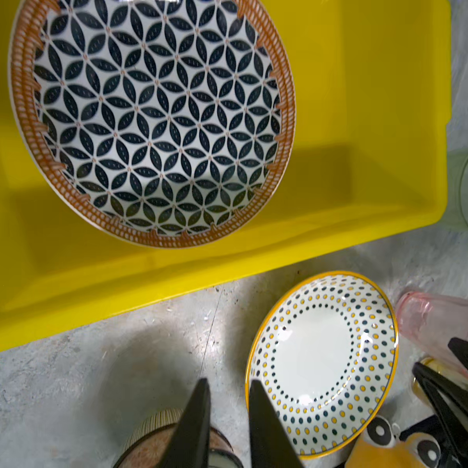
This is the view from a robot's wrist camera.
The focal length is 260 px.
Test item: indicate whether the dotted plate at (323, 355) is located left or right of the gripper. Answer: right
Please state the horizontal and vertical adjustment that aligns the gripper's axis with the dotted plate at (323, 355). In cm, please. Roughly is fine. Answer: right by 12 cm, down by 17 cm
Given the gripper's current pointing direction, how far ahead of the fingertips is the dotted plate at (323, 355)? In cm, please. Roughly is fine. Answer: 17 cm
